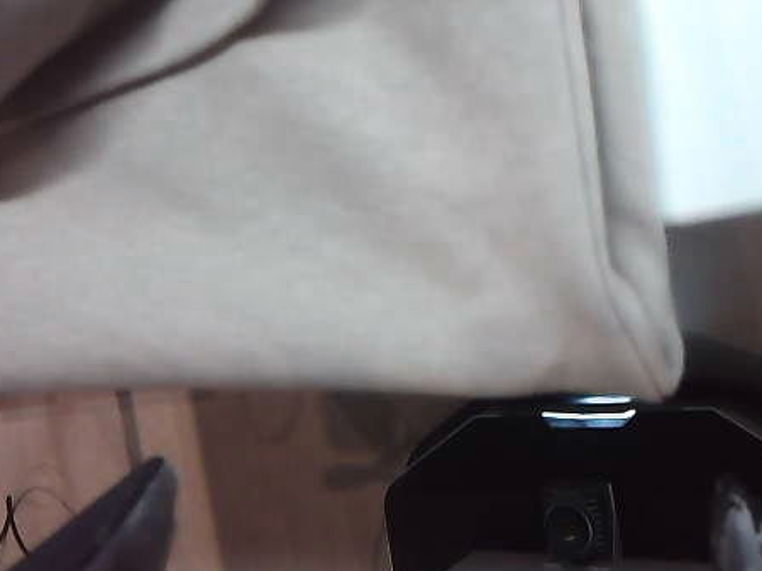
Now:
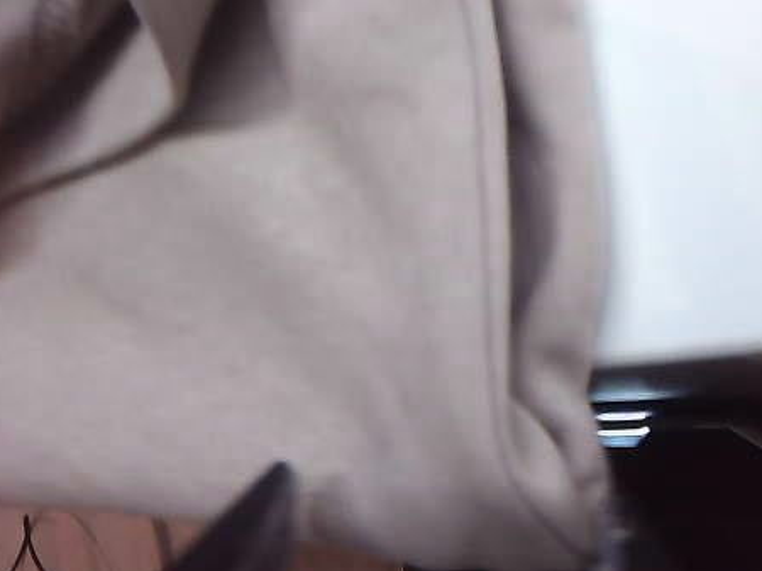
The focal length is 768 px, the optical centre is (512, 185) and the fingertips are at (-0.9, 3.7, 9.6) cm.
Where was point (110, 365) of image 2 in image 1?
[176, 251]
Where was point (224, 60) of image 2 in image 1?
out of view
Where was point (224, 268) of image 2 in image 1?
[290, 155]
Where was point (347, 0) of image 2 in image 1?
out of view
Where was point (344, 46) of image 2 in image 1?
out of view
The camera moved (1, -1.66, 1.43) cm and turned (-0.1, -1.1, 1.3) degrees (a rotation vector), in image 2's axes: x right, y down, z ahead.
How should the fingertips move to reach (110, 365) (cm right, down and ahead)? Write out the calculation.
Match in image 1: (176, 251)
Lens distortion: small
Corrected for the turn = (176, 251) rotated by (0.1, 1.1, -1.3) degrees = (195, 256)
Shift in y = 256 - 365 = -109 px
Pixels from centre = 256 - 185 = 71 px
Depth = (focal length * move down - pixels from centre * move ahead) / shift = (768 * (-1.66) - 71 * 1.43) / (-109) = (-1274.88 - 101.53) / (-109) = -1376.41 / (-109) = 12.6 cm
Right of the camera = (x - centre x) * depth / focal length = (110 - 512) * 12.6 / 768 = -6.6 cm
Down from the camera = (y - centre y) * depth / focal length = (365 - 185) * 12.6 / 768 = 3.0 cm
Offset = (right, down, depth) - fingertips = (-6.6, 3.0, 12.6) - (-0.9, 3.7, 9.6) = (-5.7, -0.7, 3.0) cm
Between the fingers? no
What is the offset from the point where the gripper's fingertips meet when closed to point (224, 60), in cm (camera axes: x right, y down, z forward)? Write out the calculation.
Match in image 1: out of view, so can't triangulate
Depth by eye ~ 11.2 cm
Right of the camera = (x - centre x) * depth / focal length = (224 - 512) * 11.2 / 768 = -4.2 cm
Down from the camera = (y - centre y) * depth / focal length = (60 - 185) * 11.2 / 768 = -1.8 cm
Offset = (right, down, depth) - fingertips = (-4.2, -1.8, 11.2) - (-0.9, 3.7, 9.6) = (-3.3, -5.5, 1.6) cm
Between the fingers? no
